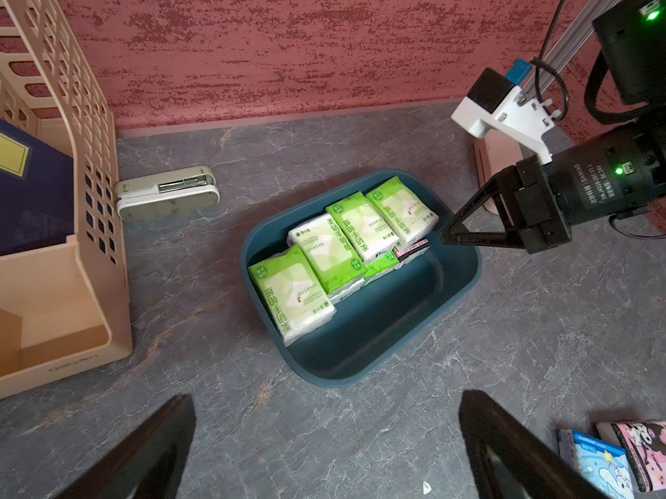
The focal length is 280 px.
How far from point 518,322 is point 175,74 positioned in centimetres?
54.5

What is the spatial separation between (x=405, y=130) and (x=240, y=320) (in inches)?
16.02

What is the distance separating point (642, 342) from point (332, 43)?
0.59m

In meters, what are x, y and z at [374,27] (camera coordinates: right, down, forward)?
(0.062, -0.318, 0.428)

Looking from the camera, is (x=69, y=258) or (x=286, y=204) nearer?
(x=69, y=258)

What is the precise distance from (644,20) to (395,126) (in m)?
0.35

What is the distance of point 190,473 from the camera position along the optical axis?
22.9cm

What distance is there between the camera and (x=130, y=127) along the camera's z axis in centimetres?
40.4

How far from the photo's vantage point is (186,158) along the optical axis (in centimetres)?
37.4

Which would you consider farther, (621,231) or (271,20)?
(621,231)

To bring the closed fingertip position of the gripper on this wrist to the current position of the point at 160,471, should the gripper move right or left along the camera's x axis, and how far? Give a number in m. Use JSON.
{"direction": "left", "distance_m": 0.048}

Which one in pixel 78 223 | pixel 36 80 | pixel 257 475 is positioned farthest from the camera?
pixel 36 80

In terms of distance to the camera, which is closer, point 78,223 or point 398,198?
point 78,223

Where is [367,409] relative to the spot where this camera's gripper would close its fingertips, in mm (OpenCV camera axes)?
(35, 98, 184)

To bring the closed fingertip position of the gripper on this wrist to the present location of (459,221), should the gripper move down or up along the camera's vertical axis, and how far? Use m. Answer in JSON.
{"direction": "up", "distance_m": 0.077}

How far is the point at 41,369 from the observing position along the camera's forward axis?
204mm

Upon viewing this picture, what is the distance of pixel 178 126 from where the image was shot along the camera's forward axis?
41.6 centimetres

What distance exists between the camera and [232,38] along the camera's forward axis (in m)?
0.36

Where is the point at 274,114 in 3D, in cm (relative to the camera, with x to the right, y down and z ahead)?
(-10.0, -21.8, 48.1)

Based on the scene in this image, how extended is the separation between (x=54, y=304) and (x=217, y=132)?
27.5 cm

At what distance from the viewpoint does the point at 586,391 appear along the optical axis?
0.34 meters

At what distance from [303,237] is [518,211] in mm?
190

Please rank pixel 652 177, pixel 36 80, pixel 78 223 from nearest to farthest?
pixel 652 177 → pixel 78 223 → pixel 36 80

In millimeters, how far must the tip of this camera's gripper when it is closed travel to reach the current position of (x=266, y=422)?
197

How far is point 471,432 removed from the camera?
0.09m

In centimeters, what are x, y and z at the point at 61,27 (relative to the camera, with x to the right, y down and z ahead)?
(-27.0, -20.8, 27.3)

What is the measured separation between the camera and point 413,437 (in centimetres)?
27.6
